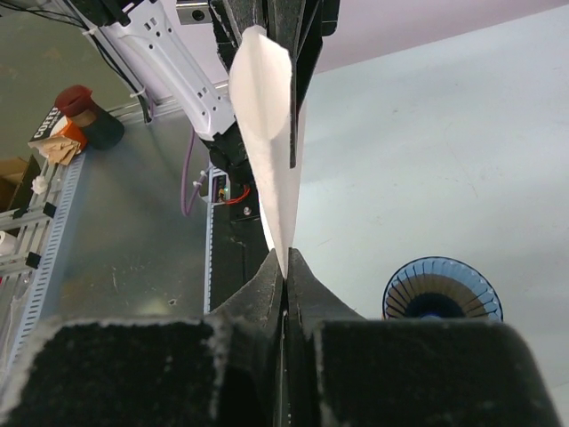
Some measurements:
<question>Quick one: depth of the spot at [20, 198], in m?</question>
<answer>Its depth is about 0.886 m.</answer>
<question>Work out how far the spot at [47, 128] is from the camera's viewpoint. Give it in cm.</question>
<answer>84.5 cm.</answer>
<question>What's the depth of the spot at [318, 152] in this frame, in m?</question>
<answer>0.673 m.</answer>
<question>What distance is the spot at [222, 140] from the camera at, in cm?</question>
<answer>54.8 cm from the camera.</answer>
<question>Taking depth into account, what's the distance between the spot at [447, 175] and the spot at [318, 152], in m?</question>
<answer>~0.235 m</answer>
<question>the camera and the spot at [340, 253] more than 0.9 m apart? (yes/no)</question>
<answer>No.</answer>
